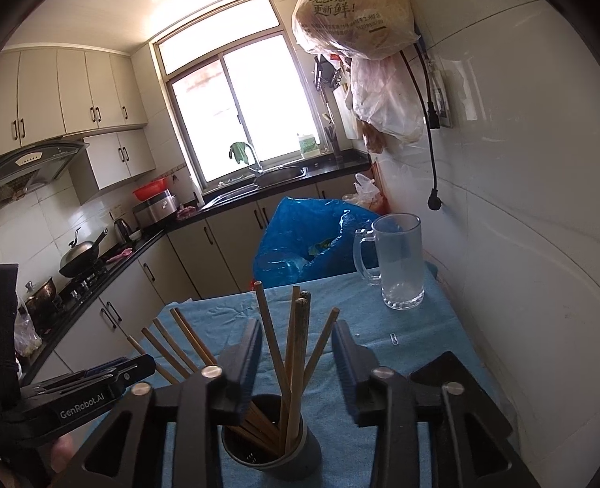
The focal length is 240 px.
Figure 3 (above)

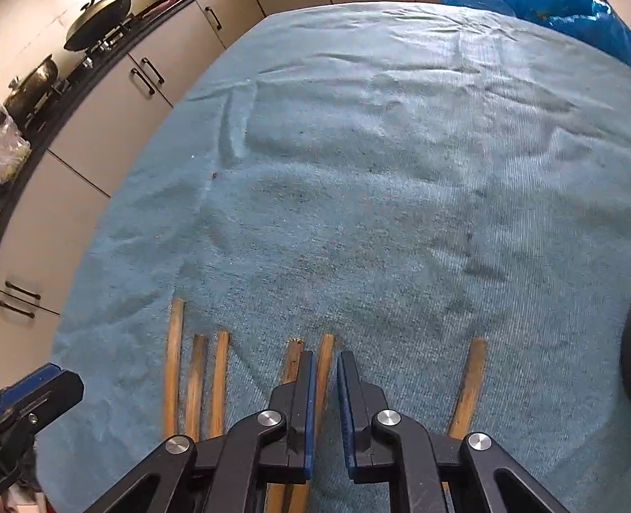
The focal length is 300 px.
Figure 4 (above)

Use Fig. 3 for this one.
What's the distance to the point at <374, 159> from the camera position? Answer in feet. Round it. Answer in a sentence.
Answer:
The point at <374, 159> lies at roughly 4 ft from the camera.
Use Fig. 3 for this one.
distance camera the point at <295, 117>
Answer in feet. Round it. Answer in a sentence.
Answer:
The point at <295, 117> sits 6 ft from the camera.
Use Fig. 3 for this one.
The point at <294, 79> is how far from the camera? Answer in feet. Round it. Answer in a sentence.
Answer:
The camera is separated from the point at <294, 79> by 5 ft.
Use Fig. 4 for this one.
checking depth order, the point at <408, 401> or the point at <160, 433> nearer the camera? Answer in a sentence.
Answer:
For the point at <408, 401> versus the point at <160, 433>, closer to the camera is the point at <408, 401>.
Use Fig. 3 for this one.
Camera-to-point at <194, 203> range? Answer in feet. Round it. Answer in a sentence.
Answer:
Relative to the camera, the point at <194, 203> sits at a depth of 6 ft.
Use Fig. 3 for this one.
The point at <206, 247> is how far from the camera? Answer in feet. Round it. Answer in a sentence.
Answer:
The picture puts the point at <206, 247> at a depth of 5 ft.
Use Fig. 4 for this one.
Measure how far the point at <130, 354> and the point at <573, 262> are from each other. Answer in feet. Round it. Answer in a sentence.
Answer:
The point at <130, 354> and the point at <573, 262> sit about 1 ft from each other.
